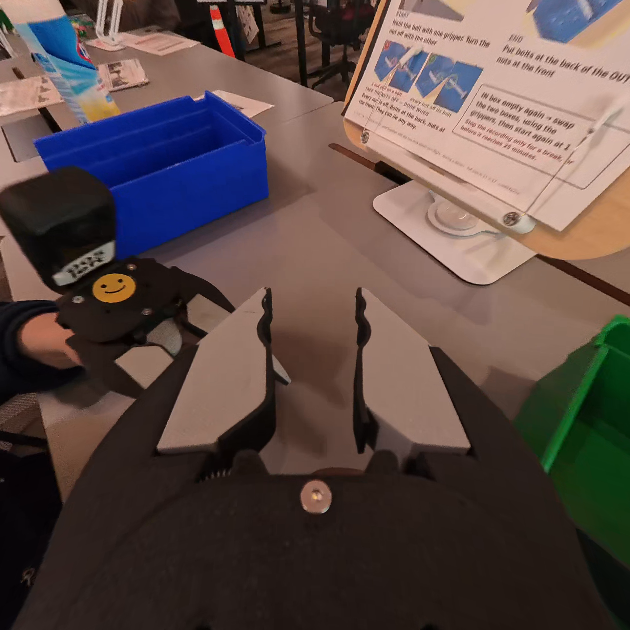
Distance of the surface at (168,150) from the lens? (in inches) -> Depth: 19.2 inches.
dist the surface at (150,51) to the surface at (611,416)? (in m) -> ~1.558 meters
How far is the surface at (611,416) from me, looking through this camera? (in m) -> Close to 0.237 meters.
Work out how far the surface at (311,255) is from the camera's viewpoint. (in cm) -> Somewhere near 38.2 centimeters.
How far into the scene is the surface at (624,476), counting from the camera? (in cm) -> Approximately 22.2 centimeters.
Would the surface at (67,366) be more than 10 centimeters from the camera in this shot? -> Yes.
